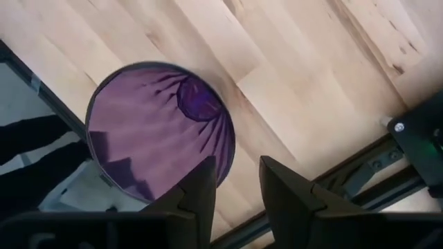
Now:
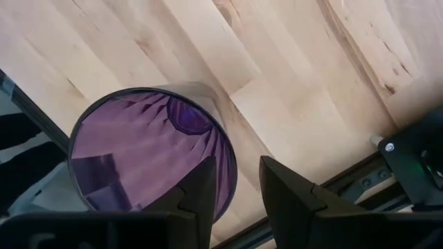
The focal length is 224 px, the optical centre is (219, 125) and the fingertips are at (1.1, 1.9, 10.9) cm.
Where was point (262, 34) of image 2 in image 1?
[265, 21]
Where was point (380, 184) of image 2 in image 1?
[391, 165]
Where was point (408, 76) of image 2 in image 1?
[417, 54]
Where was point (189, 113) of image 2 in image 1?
[198, 101]
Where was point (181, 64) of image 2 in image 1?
[187, 53]
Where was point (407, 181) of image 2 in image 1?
[420, 162]
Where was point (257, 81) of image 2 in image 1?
[262, 67]
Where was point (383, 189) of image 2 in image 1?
[396, 171]
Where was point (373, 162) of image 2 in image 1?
[383, 144]
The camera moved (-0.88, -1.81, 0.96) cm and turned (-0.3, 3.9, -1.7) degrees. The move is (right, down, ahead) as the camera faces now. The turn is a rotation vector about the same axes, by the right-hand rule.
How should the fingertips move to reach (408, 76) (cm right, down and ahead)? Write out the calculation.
Same point in image 1: (417, 54)
Lens distortion: small
With the camera's turn undone = (417, 54) rotated by (0.3, -3.9, 1.7) degrees = (393, 62)
Disparity in x = 393 - 408 = -15 px
Pixels from centre = 393 - 219 = 174 px
Depth = (focal length · move right - pixels from centre · move ahead) / disparity = (224 · (-0.88) - 174 · 0.96) / (-15) = (-197.12 - 167.04) / (-15) = -364.16 / (-15) = 24.3 cm
Right of the camera ≈ 20.8 cm
Down from the camera ≈ -5.4 cm
Offset = (right, down, depth) - fingertips = (20.8, -5.4, 24.3) - (1.1, 1.9, 10.9) = (19.7, -7.3, 13.4) cm
Is that point where the fingertips would close? no
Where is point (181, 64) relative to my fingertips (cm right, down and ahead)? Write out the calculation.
Same point in image 1: (187, 53)
Lens distortion: small
With the camera's turn undone = (187, 53) rotated by (0.3, -3.9, 1.7) degrees = (173, 50)
Disparity in y = 50 - 64 = -14 px
Pixels from centre = 50 - 125 = -75 px
Depth = (focal length · move down - pixels from centre · move ahead) / disparity = (224 · (-1.81) - (-75) · 0.96) / (-14) = (-405.44 - (-72)) / (-14) = -333.44 / (-14) = 23.8 cm
Right of the camera = (x - centre x) · depth / focal length = (181 - 219) · 23.8 / 224 = -4.0 cm
Down from the camera = (y - centre y) · depth / focal length = (64 - 125) · 23.8 / 224 = -6.5 cm
Offset = (right, down, depth) - fingertips = (-4.0, -6.5, 23.8) - (1.1, 1.9, 10.9) = (-5.1, -8.4, 12.9) cm
Is that point where the fingertips would close? no
